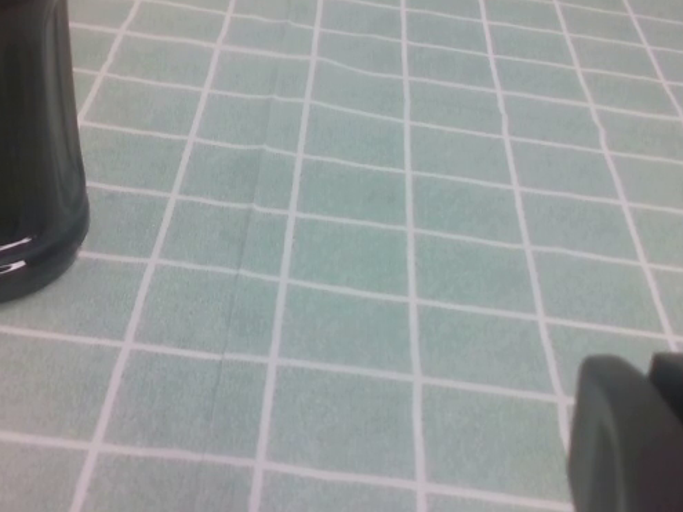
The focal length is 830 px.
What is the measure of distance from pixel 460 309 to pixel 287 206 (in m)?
0.091

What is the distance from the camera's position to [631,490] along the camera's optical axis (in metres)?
0.083

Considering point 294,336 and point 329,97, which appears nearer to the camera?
point 294,336

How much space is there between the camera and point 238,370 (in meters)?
0.297

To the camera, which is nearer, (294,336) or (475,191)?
(294,336)

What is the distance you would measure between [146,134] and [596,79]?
10.87 inches

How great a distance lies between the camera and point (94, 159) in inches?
14.76

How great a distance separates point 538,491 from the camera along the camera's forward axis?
0.280m

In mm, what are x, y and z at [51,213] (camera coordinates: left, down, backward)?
(102, -15, -295)

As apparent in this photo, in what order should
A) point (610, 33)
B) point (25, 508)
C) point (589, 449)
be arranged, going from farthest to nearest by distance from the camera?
point (610, 33)
point (25, 508)
point (589, 449)

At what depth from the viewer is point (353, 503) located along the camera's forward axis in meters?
0.264

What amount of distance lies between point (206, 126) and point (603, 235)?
7.75 inches

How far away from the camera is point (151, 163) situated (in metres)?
0.380

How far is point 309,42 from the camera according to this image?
19.38 inches

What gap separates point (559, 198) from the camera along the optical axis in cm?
41.2

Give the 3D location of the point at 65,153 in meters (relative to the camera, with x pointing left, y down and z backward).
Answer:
(0.096, -0.036, -0.291)

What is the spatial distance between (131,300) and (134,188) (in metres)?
0.069

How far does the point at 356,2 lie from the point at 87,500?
0.385 meters

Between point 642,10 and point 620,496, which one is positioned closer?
point 620,496

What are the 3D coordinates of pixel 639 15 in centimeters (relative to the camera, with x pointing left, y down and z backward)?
(-20.8, -16.8, -59.5)

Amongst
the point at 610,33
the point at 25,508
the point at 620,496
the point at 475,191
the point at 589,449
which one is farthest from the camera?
the point at 610,33

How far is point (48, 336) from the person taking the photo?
0.967 feet

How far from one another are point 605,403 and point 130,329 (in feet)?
0.749
